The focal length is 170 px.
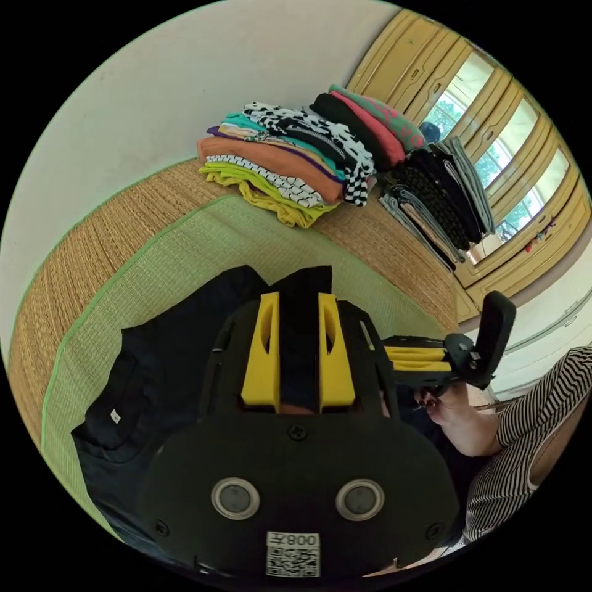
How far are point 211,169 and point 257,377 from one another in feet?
1.484

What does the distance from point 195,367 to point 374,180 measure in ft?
2.335

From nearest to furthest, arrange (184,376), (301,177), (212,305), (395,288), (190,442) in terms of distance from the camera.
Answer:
(190,442), (184,376), (212,305), (301,177), (395,288)

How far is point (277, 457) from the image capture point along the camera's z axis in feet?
0.131

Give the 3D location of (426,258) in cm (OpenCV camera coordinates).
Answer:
(45.6, -15.8, 51.4)

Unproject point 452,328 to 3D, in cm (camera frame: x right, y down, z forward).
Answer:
(46.8, 8.0, 40.2)

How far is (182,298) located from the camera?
8.32 inches

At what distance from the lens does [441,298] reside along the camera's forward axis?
44.0cm

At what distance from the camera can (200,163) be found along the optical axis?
34.7cm

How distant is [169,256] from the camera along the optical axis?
227 mm

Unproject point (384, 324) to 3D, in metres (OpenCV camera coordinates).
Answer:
(0.166, 0.043, 0.314)

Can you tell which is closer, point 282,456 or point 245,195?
point 282,456

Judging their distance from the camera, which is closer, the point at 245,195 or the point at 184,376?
the point at 184,376

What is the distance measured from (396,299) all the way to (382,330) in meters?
0.101

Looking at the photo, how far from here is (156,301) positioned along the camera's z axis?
7.72 inches

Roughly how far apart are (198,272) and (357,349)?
247 millimetres

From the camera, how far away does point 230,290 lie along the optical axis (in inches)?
9.04

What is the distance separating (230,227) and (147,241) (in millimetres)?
157

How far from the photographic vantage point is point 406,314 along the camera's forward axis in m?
0.347

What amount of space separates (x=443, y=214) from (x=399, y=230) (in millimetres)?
189

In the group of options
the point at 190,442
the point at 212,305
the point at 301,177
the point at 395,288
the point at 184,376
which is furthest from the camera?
the point at 395,288

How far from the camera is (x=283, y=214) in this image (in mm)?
321

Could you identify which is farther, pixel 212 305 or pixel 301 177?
pixel 301 177
